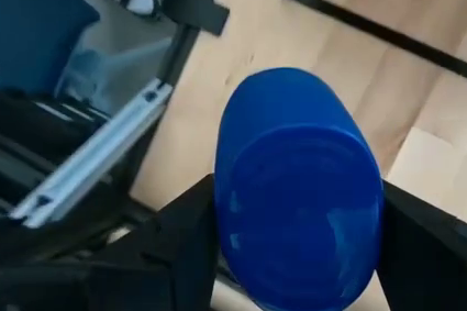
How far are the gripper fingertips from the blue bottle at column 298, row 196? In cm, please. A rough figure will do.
3 cm.
